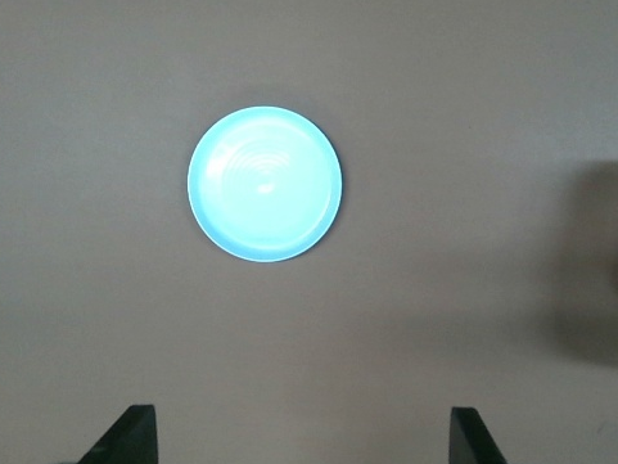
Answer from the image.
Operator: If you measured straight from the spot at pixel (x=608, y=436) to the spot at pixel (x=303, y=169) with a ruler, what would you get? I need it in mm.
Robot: 521 mm.
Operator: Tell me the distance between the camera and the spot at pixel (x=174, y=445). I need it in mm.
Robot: 652 mm.
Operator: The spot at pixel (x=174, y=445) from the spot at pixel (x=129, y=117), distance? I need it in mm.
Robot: 423 mm.
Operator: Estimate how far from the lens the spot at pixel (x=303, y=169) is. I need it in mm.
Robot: 610 mm.
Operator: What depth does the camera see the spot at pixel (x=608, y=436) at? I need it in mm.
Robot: 613 mm.
